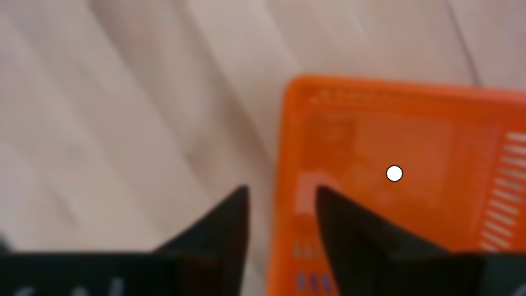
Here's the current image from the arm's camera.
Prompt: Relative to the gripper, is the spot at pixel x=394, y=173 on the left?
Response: No

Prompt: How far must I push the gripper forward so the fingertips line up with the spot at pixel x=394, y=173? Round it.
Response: 6 cm

